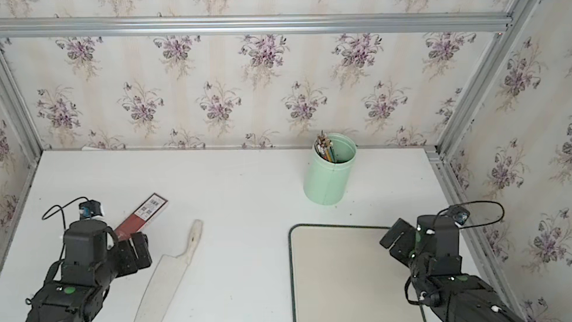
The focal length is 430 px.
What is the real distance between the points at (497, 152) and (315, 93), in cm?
47.3
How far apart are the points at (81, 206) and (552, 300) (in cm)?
98.1
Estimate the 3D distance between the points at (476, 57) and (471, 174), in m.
0.31
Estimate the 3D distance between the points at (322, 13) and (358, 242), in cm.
54.3
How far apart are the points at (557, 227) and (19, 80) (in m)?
1.29
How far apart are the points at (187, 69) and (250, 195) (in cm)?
35.9
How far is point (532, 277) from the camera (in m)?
0.96
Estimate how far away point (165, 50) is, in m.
1.05
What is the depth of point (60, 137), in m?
1.24
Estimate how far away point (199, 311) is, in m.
0.93
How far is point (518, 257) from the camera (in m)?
1.00
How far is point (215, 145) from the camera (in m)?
1.27
